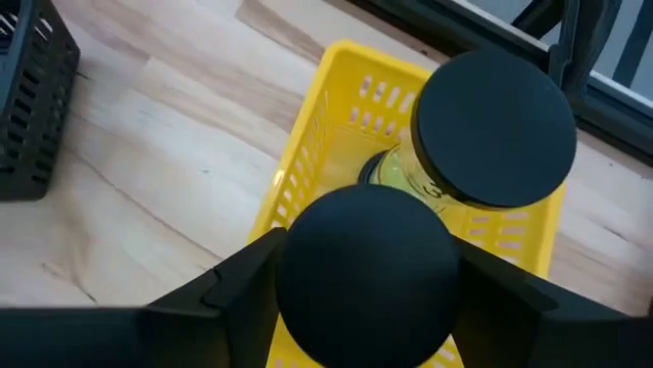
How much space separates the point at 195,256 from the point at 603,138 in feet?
0.830

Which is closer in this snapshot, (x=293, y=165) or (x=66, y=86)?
(x=293, y=165)

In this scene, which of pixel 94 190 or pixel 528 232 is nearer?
pixel 528 232

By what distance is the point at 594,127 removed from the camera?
0.202 meters

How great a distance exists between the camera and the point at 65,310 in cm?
3.6

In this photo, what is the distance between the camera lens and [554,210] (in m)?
0.137

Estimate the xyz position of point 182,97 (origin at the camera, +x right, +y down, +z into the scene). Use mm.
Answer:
(-84, -51, 191)

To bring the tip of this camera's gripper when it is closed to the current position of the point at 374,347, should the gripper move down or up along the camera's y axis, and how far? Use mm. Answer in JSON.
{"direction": "down", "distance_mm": 17}

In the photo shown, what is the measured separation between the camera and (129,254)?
0.563 feet

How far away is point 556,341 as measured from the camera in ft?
0.177

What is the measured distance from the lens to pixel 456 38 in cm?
20.1

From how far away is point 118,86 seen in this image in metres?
0.190

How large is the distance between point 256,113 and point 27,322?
168 millimetres

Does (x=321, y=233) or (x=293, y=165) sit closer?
(x=321, y=233)

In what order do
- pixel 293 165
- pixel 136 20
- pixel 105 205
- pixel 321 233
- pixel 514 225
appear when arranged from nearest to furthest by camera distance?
pixel 321 233 < pixel 293 165 < pixel 514 225 < pixel 105 205 < pixel 136 20

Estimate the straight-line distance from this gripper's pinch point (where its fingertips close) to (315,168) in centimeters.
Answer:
7.3

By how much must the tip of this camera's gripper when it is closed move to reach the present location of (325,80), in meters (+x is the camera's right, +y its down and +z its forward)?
(-0.011, -0.063, 0.031)

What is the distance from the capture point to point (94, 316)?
0.035 m

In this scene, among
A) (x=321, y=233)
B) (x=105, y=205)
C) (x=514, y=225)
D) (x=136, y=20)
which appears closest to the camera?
(x=321, y=233)

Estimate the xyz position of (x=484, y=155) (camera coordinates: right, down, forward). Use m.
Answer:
(0.042, -0.008, 0.088)

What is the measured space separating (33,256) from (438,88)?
206 millimetres

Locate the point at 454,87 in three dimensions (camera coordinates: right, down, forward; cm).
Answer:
(3.5, -2.7, 9.0)

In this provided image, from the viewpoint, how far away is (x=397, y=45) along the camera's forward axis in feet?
0.691

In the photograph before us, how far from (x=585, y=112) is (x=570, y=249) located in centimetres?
8.1

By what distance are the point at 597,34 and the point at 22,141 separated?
28.5cm

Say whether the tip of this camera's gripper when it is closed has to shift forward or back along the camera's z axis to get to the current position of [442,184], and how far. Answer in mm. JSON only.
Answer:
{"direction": "back", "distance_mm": 20}

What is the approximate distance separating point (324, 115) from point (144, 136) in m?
0.105
